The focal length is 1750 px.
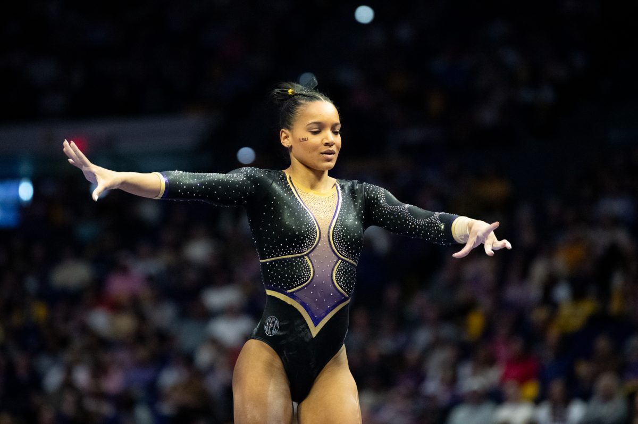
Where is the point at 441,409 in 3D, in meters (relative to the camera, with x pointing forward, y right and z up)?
(17.92, 1.25, -2.02)

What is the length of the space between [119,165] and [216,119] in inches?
68.1

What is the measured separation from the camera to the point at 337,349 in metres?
8.77

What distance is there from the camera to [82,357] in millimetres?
21453

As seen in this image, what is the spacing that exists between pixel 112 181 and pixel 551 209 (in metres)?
13.4

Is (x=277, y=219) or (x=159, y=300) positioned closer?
(x=277, y=219)

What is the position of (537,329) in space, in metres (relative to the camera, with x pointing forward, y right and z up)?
(18.25, 2.28, -1.22)

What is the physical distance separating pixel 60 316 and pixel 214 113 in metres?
6.49

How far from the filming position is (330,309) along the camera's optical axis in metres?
8.66

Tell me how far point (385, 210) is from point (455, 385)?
31.1ft

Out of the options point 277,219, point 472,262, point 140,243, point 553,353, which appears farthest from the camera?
point 140,243

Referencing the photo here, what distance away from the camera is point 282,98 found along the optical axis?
9.17 meters

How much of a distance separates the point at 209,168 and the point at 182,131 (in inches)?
72.5

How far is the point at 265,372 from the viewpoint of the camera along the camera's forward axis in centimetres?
841

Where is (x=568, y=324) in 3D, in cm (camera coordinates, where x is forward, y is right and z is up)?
(1784, 254, -114)

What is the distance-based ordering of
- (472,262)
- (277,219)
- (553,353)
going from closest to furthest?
(277,219) < (553,353) < (472,262)

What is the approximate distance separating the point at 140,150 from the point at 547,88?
737 centimetres

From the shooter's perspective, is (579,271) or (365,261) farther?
(365,261)

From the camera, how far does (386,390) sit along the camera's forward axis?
19172 millimetres

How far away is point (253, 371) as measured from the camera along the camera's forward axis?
8422 millimetres

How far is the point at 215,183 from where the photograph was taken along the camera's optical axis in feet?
27.8

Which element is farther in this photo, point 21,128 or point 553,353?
point 21,128

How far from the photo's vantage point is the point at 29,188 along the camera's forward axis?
28.6 m
